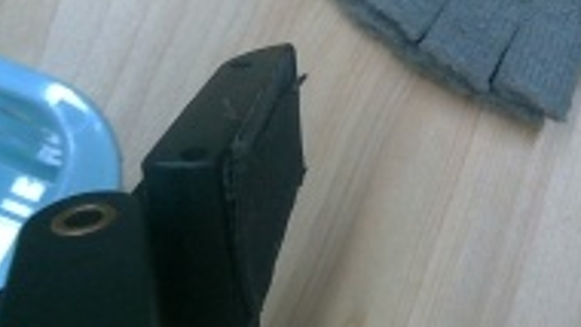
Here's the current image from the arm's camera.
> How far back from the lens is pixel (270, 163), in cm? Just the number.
9.3
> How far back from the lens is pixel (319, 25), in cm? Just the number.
21.4
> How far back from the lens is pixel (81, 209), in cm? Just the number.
8.2
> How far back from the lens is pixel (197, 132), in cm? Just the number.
8.6
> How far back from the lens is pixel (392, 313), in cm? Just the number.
19.2
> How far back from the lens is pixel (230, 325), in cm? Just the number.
8.5
